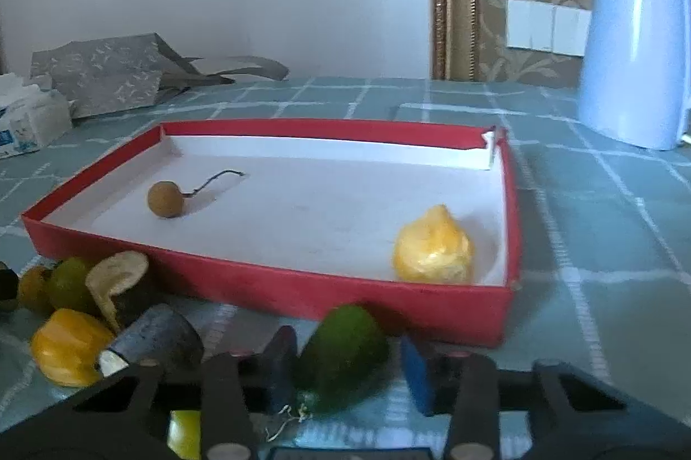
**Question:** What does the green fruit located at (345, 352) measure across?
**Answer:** I'd put it at 25 millimeters.

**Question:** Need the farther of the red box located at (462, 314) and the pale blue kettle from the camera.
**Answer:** The pale blue kettle is more distant.

